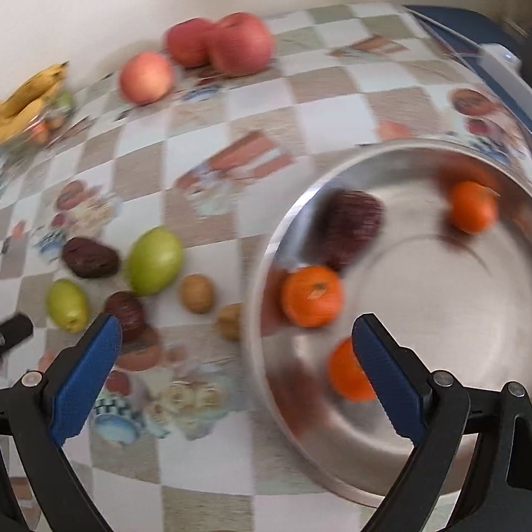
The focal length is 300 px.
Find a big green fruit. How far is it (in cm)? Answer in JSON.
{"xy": [155, 260], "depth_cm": 19.7}
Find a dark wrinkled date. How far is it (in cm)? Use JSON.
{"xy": [348, 221], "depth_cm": 17.4}
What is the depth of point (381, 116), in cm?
22.3
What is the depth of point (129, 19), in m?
0.364
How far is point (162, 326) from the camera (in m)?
0.206
